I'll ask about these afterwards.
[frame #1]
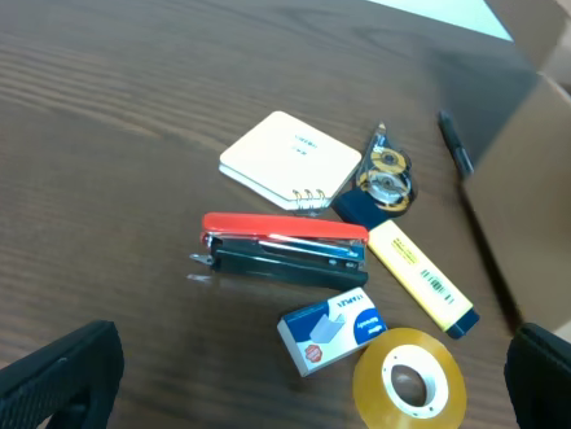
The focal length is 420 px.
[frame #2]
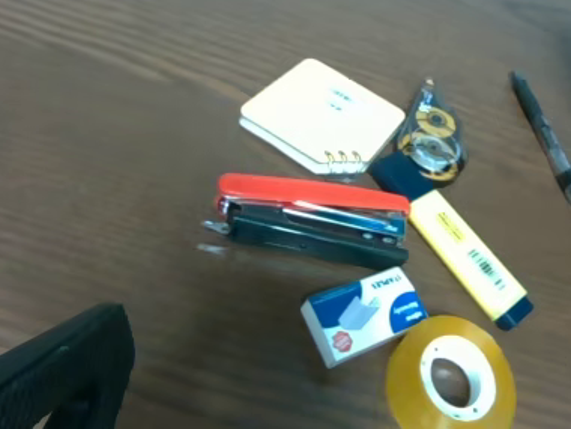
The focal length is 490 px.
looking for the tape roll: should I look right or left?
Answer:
right
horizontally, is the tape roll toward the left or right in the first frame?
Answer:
right
